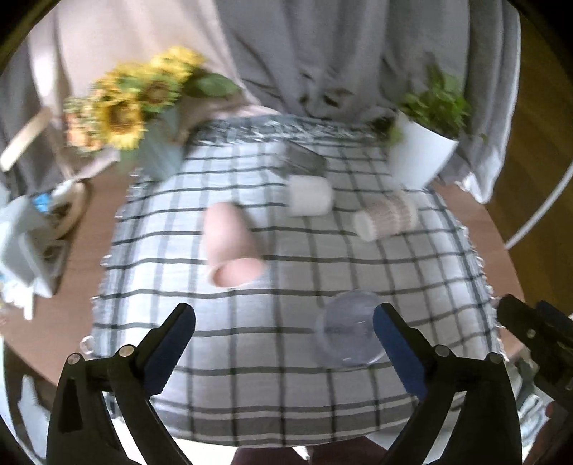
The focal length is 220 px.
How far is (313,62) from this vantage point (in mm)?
356

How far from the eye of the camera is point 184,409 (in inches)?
8.19

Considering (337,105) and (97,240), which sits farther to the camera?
(337,105)

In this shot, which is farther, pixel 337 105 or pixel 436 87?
pixel 337 105

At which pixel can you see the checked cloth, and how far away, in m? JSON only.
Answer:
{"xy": [287, 286], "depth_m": 0.312}

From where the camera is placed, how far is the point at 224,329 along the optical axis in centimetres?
27.5

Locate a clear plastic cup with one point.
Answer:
(349, 329)

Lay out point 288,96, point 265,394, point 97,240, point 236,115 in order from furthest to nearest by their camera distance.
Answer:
point 236,115 > point 288,96 > point 97,240 > point 265,394

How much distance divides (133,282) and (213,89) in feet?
1.289

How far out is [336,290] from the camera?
0.310 meters

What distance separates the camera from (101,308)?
27.0cm

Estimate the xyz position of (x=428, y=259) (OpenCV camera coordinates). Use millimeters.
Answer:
(264, 30, 338)

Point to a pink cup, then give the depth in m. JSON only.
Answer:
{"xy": [229, 243], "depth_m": 0.267}

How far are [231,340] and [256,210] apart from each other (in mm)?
223

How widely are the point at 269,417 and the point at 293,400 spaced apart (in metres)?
0.038

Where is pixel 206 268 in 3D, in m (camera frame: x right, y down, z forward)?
(-0.119, 0.040, 0.324)

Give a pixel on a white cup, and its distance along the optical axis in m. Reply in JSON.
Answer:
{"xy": [310, 197], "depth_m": 0.334}

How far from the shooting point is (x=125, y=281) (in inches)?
11.82

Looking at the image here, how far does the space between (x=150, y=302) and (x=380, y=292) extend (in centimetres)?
35.3

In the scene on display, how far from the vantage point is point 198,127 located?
47.7 cm

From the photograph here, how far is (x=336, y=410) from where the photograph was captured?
21.6cm

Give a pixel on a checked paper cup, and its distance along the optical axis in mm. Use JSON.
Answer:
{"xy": [387, 218], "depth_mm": 315}
